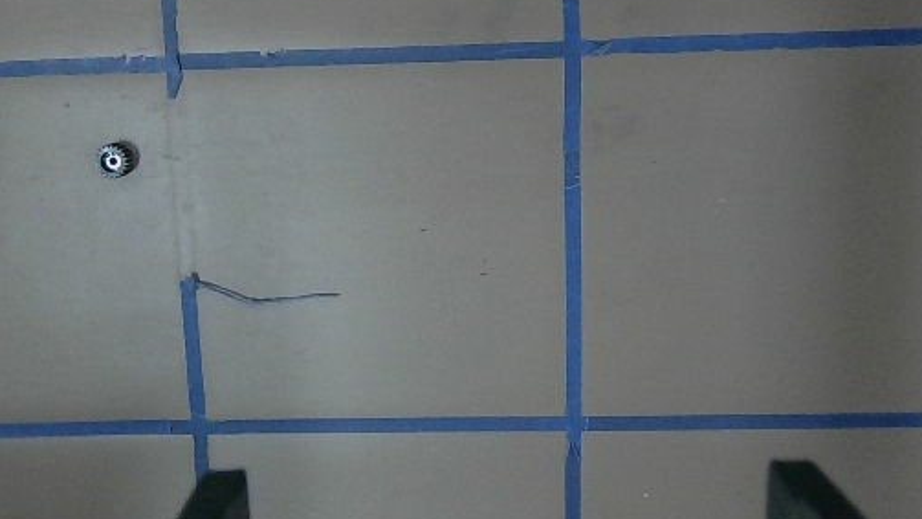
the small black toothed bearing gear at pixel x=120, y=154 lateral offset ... left 0.213 m
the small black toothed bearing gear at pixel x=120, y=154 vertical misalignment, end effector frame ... up 0.030 m
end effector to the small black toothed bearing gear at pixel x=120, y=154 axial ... 0.378 m
